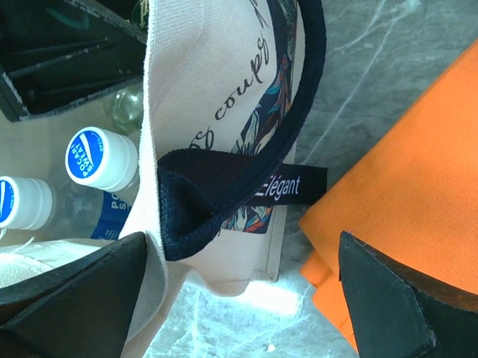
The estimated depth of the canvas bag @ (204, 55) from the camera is 0.124 m.
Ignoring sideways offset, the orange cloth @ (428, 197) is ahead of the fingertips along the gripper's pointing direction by 0.084 m.
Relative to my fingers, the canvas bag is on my left.
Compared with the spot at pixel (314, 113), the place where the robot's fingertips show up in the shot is lower.
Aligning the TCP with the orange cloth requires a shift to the right.
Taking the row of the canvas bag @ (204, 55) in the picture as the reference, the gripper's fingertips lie below it.
